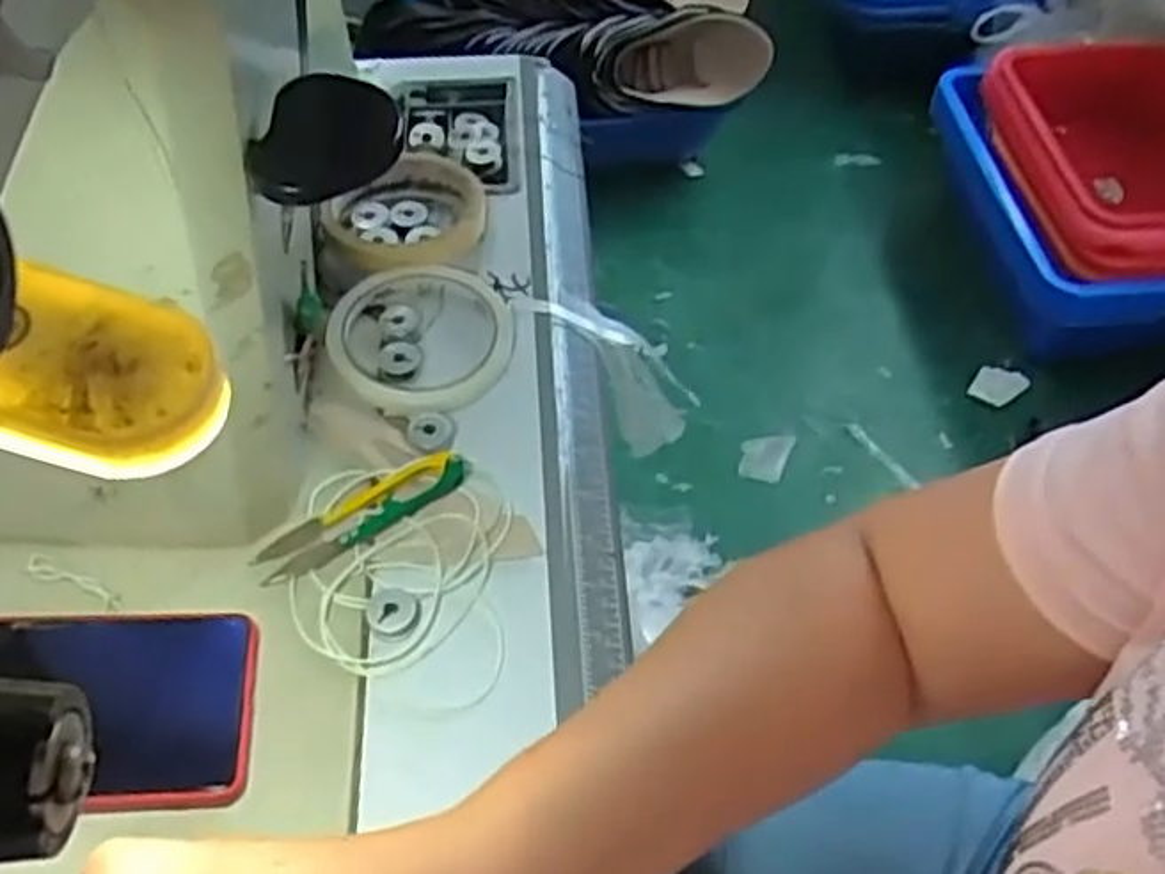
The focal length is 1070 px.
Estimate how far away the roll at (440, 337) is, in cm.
55.9
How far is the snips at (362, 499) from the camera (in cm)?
49.2
